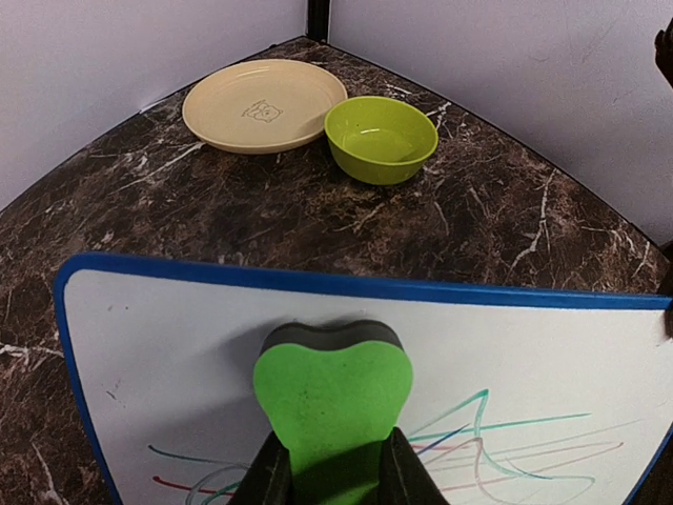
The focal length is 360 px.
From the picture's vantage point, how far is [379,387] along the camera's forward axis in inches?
3.16

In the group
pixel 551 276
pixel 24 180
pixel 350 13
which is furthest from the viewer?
pixel 350 13

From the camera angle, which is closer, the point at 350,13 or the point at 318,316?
the point at 318,316

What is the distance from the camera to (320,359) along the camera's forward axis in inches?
3.16

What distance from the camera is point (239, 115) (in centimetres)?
41.5

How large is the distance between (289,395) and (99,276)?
0.074m

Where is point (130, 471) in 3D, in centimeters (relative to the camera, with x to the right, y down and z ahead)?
(-8.3, 9.2, 11.8)

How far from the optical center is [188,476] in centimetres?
11.7

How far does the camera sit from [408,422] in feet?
0.368

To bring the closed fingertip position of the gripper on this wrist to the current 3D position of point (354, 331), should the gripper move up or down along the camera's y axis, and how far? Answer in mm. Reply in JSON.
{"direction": "up", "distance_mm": 34}

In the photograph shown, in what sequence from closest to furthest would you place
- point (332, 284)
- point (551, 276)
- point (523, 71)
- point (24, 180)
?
point (332, 284) → point (551, 276) → point (24, 180) → point (523, 71)

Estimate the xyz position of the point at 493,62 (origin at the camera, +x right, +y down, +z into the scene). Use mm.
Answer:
(248, -284, 445)

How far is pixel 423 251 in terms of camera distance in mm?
323

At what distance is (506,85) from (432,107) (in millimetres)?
132

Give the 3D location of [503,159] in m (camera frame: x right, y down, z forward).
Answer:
(0.221, -0.118, 0.406)

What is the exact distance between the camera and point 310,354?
0.080 metres

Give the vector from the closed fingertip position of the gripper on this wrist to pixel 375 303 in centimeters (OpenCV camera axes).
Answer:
(1.2, -4.0, 1.0)

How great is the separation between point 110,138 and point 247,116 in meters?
0.189

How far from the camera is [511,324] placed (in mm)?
105

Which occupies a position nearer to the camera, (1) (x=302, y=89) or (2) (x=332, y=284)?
(2) (x=332, y=284)

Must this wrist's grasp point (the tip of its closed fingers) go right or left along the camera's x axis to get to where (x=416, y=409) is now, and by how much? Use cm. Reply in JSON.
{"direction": "right", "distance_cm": 2.8}

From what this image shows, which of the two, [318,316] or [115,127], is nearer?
[318,316]

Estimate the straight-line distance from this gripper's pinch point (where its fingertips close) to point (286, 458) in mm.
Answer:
17

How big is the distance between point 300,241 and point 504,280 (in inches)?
7.64

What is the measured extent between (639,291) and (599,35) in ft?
1.061

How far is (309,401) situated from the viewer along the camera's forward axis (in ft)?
0.263

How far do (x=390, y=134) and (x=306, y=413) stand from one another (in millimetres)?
357
